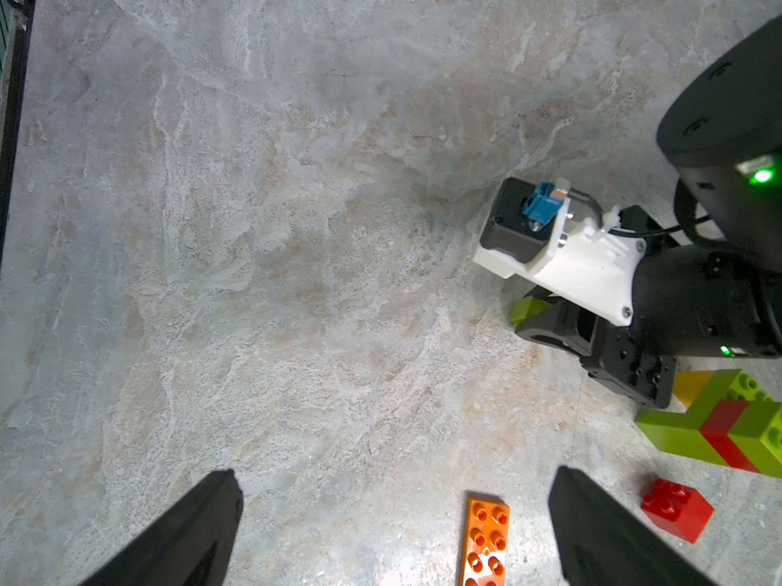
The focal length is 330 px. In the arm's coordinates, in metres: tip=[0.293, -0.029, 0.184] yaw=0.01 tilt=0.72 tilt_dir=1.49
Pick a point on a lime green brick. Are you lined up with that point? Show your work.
Lime green brick: at (771, 434)
Going straight down, the gripper lands at: (374, 422)
Gap right in the picture ≈ 0.243 m
Gap up in the picture ≈ 0.000 m
Picture right, in the arm's axes = (cos(yaw), sin(yaw)) = (cos(0.01), sin(0.01)) = (1.000, 0.010)
Picture up, in the arm's axes = (-sin(yaw), cos(yaw)) = (-0.010, 1.000)
Move = gap right · picture right + gap up · picture up = 0.243 · (1.000, 0.010) + 0.000 · (-0.010, 1.000) = (0.243, 0.002) m
New position = tip + move = (0.293, -0.029) + (0.243, 0.002) = (0.536, -0.027) m
Distance to move = √(0.243² + 0.002²) = 0.243 m
Lined up (within 0.02 m)? 0.243 ≥ 0.02, so no
